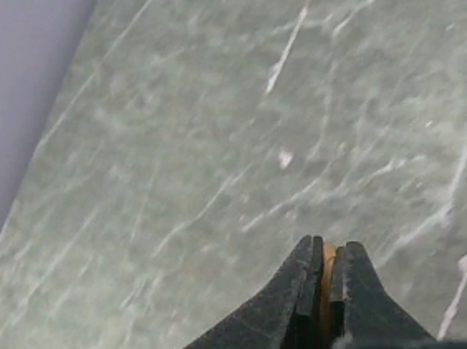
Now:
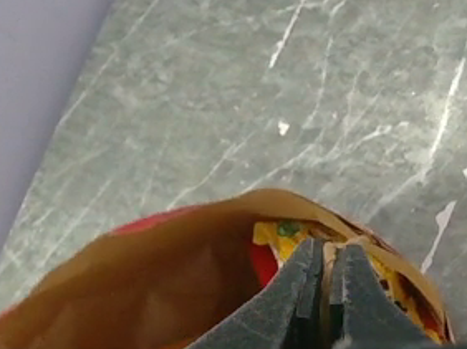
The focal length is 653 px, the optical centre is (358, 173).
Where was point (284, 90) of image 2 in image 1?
[284, 117]
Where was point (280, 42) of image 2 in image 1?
[278, 64]
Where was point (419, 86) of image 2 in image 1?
[435, 116]
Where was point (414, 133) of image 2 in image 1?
[432, 168]
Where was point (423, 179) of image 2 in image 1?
[443, 219]
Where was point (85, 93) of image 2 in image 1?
[64, 115]
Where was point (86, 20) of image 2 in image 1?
[62, 35]
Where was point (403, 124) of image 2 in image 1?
[418, 158]
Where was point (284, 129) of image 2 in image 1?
[286, 161]
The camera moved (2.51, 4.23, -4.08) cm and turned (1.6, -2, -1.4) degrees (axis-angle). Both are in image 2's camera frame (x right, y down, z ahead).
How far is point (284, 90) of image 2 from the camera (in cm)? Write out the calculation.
Same point in image 1: (284, 117)
Lens distortion: small
With the camera's turn undone = (284, 117) rotated by (-1.6, 2, 1.4) degrees = (308, 134)
Parallax in y = 134 - 90 = 44 px
Pixels from centre = 134 - 173 = -39 px
Depth = (focal length * move down - pixels from centre * move ahead) / parallax = (653 * 4.23 - (-39) * (-4.08)) / 44 = (2762.19 - 159.12) / 44 = 2603.07 / 44 = 59.2 cm
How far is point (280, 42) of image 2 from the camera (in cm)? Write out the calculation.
Same point in image 1: (278, 64)
Lens distortion: small
With the camera's turn undone = (278, 64) rotated by (-1.6, 2, 1.4) degrees = (304, 81)
Parallax in y = 81 - 42 = 39 px
Pixels from centre = 81 - 173 = -92 px
Depth = (focal length * move down - pixels from centre * move ahead) / parallax = (653 * 4.23 - (-92) * (-4.08)) / 39 = (2762.19 - 375.36) / 39 = 2386.83 / 39 = 61.2 cm
